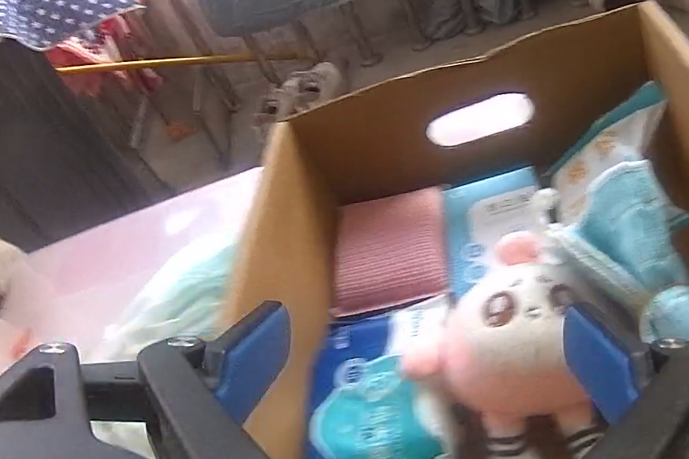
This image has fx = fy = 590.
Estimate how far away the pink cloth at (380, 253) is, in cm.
43.6
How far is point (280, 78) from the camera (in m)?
1.67
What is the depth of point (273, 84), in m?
1.66
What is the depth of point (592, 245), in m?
0.30
